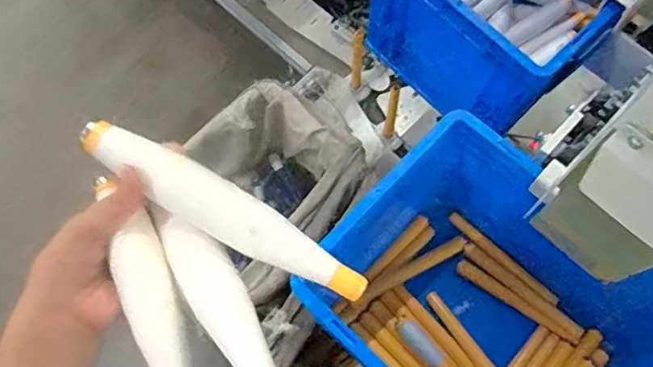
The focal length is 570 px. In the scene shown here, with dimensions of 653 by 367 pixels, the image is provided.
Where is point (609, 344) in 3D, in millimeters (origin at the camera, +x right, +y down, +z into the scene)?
(401, 228, 788)

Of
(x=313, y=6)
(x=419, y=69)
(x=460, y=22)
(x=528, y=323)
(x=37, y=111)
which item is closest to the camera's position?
(x=460, y=22)

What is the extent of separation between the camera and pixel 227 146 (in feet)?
4.01

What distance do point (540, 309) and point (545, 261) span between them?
0.07 metres

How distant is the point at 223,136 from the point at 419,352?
630 mm

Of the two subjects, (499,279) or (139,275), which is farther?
(499,279)

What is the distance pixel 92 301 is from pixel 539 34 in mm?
822

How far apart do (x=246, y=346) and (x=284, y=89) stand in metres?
0.89

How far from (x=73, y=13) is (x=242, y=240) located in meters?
1.58

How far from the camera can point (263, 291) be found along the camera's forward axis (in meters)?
1.09

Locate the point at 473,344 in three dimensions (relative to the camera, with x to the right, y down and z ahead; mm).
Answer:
(211, 232, 809)

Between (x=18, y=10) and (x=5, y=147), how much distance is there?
0.44 m

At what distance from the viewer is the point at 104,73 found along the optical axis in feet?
5.33

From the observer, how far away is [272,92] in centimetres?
119.4

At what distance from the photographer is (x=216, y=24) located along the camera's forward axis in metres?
1.59

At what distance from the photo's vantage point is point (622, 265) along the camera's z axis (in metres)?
0.42

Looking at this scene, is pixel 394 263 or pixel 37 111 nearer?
pixel 394 263

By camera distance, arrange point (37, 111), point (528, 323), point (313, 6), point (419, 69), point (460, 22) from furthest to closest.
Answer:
point (37, 111) > point (313, 6) > point (419, 69) > point (528, 323) > point (460, 22)

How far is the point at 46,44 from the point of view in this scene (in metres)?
1.70

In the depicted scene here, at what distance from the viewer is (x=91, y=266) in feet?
1.23

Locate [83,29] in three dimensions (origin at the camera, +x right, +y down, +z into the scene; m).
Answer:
(-0.701, -0.445, 1.682)

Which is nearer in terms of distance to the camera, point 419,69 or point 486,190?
point 486,190

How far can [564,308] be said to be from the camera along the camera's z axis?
799 millimetres
